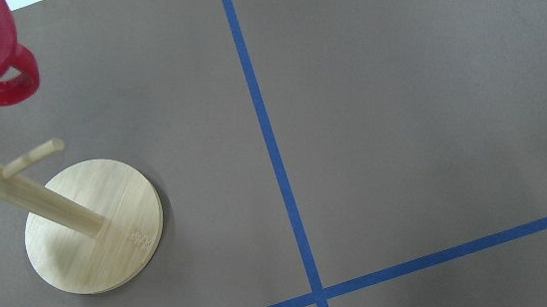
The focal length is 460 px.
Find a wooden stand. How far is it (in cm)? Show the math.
Location: (94, 222)
Opposite edges: (25, 241), (143, 176)
Apparent size = sqrt((143 - 25)^2 + (241 - 176)^2) = 135 px
True size: about 12.7 cm
Distance from the camera = focal length * true size / apparent size = 460 * 12.7 / 135 = 43.3 cm
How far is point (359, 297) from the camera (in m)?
0.415
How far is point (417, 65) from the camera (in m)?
0.469
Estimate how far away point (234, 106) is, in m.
0.471
